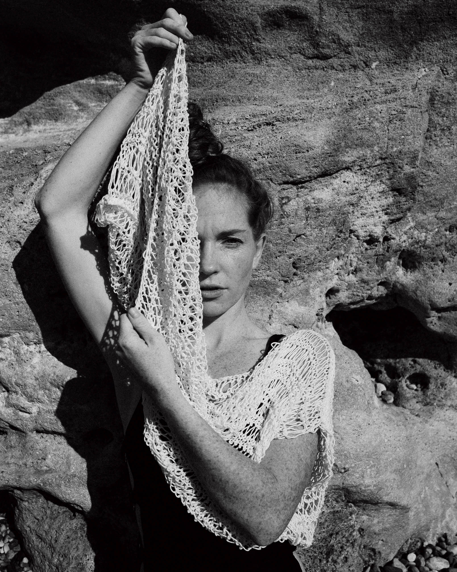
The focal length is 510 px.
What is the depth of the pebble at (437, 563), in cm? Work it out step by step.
Edges: (426, 563), (449, 564)
Actual size ≈ 5.9 cm
Size in pixels = √((449 − 426)² + (564 − 563)²) = 23 px
Depth = focal length × actual size / size in pixels = 510 × 5.9 / 23 = 130.8 cm
